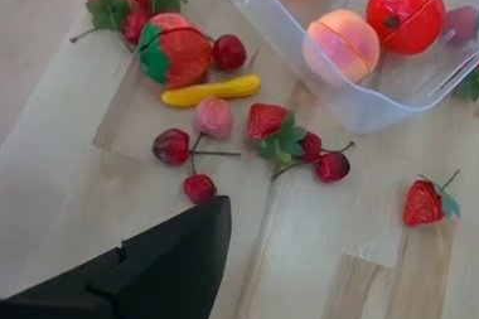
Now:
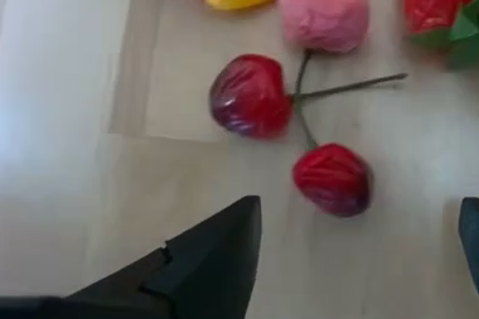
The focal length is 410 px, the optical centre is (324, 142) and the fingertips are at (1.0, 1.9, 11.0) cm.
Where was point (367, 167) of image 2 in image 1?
[215, 187]
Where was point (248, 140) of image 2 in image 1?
[165, 164]
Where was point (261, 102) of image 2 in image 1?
[177, 151]
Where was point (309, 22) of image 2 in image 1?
[206, 123]
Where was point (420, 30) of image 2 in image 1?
[251, 139]
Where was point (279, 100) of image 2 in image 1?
[185, 151]
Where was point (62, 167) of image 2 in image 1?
[58, 157]
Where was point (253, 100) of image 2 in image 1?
[174, 149]
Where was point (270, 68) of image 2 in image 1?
[184, 137]
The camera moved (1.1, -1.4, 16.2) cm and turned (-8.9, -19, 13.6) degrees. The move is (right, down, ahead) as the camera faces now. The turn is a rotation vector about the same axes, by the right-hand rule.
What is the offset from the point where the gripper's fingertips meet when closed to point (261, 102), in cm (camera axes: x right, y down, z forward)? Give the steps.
In image 1: (177, 151)
Lens distortion: small
With the camera's turn undone = (177, 151) rotated by (8.9, 19, -13.6) degrees = (316, 105)
Disparity in x = 316 - 261 = 55 px
Pixels from centre = 316 - 324 = -8 px
Depth = (focal length * move right - pixels from centre * move ahead) / disparity = (410 * 1.1 - (-8) * 16.2) / 55 = (451 - (-129.6)) / 55 = 580.6 / 55 = 10.6 cm
Right of the camera = (x - centre x) * depth / focal length = (261 - 324) * 10.6 / 410 = -1.6 cm
Down from the camera = (y - centre y) * depth / focal length = (102 - 142) * 10.6 / 410 = -1.0 cm
From the fingertips = (right, down, depth) - fingertips = (-1.6, -1.0, 10.6) - (1.0, 1.9, 11.0) = (-2.6, -2.9, -0.4) cm
Between the fingers? no
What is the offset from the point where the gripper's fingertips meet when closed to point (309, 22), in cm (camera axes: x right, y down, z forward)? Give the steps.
In image 1: (206, 123)
Lens distortion: small
With the camera's turn undone = (206, 123) rotated by (8.9, 19, -13.6) degrees = (335, 72)
Disparity in y = 72 - 22 = 50 px
Pixels from centre = 72 - 142 = -70 px
Depth = (focal length * move down - pixels from centre * move ahead) / disparity = (410 * (-1.4) - (-70) * 16.2) / 50 = (-574 - (-1134)) / 50 = 560 / 50 = 11.2 cm
Right of the camera = (x - centre x) * depth / focal length = (309 - 324) * 11.2 / 410 = -0.4 cm
Down from the camera = (y - centre y) * depth / focal length = (22 - 142) * 11.2 / 410 = -3.3 cm
From the fingertips = (right, down, depth) - fingertips = (-0.4, -3.3, 11.2) - (1.0, 1.9, 11.0) = (-1.4, -5.2, 0.2) cm
Between the fingers? no
